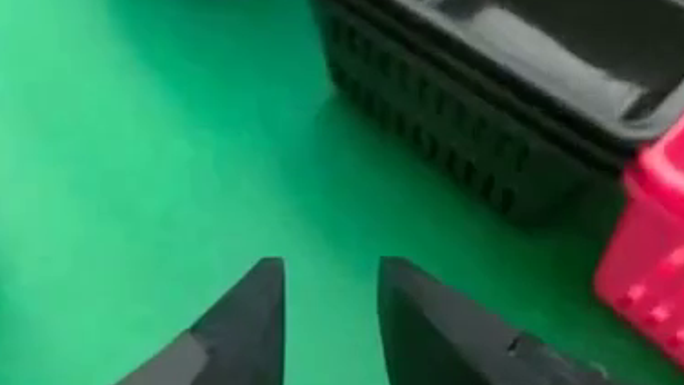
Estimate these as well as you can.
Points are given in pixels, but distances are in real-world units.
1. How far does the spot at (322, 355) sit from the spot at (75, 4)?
approx 182 mm
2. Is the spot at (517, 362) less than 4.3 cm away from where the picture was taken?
Nope
